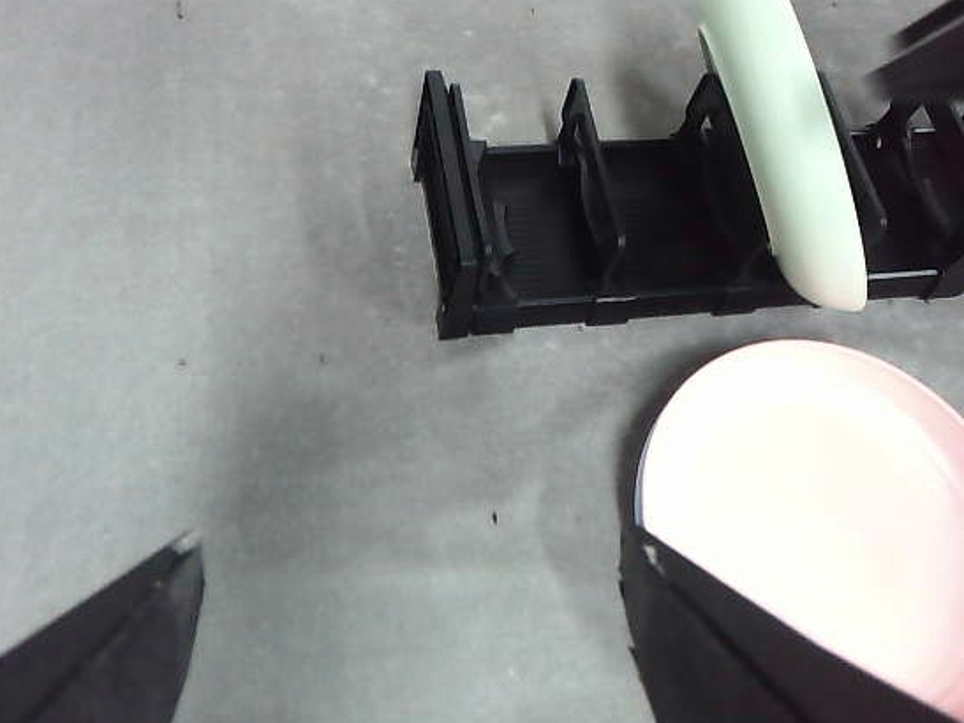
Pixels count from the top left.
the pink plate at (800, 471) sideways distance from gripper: Right: 20.3 centimeters.
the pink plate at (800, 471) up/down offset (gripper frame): Down: 13.1 centimeters.
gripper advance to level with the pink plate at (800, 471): 27.2 centimeters.
